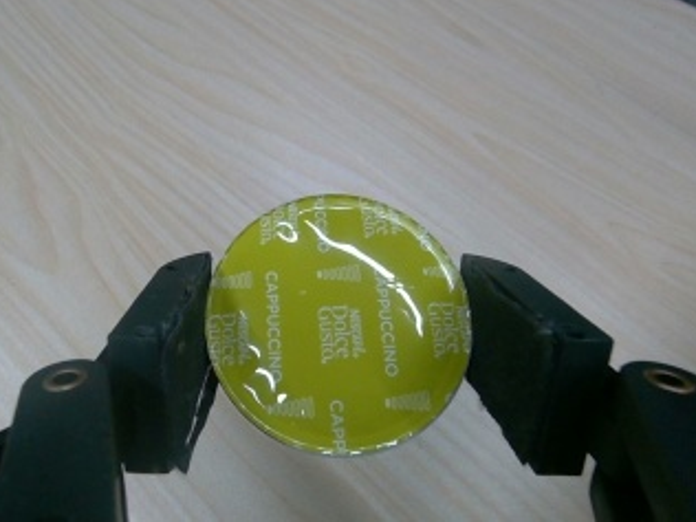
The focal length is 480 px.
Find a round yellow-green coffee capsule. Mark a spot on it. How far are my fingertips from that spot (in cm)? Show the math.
Where the fingertips would meet: at (332, 285), depth ≈ 11.2 cm
Round yellow-green coffee capsule: at (338, 313), depth ≈ 7.9 cm
Ahead = object depth − fingertip depth = 7.9 − 11.2 = -3.3 cm
Right of the fingertips ≈ -0.2 cm
Down from the fingertips ≈ 0.3 cm
Total distance = √(ahead² + right² + down²) = √((-3.3)² + (-0.2)² + 0.3²) = 3.3 cm
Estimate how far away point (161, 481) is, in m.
0.169
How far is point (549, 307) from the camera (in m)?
0.073
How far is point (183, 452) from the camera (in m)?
0.075
